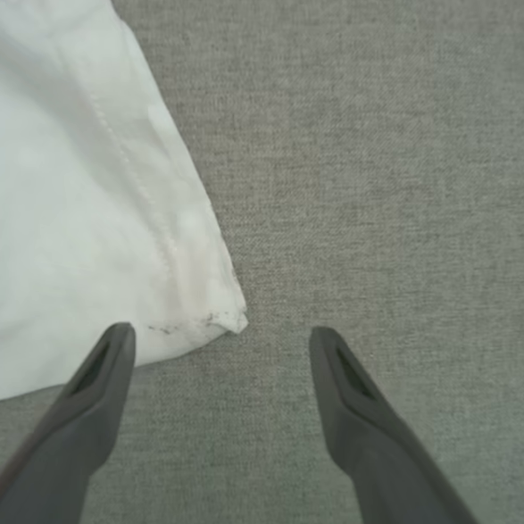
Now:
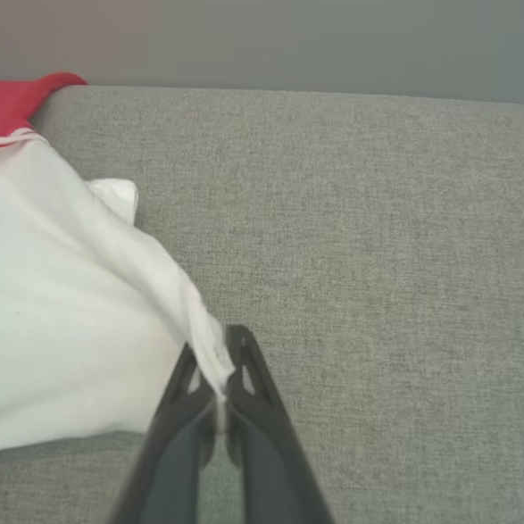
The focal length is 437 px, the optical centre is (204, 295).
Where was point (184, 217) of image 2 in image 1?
out of view
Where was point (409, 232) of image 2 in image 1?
out of view
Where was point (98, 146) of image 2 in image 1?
out of view
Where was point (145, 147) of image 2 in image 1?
out of view
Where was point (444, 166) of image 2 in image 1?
out of view
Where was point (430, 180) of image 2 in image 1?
out of view
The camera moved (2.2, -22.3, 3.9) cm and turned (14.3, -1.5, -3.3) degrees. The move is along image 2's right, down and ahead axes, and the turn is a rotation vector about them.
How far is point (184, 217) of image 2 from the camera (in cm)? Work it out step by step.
Match in image 1: out of view, so can't triangulate
Depth by eye ≈ 19.3 cm
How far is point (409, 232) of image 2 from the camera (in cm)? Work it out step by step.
Match in image 1: out of view, so can't triangulate
Depth by eye ≈ 19.3 cm
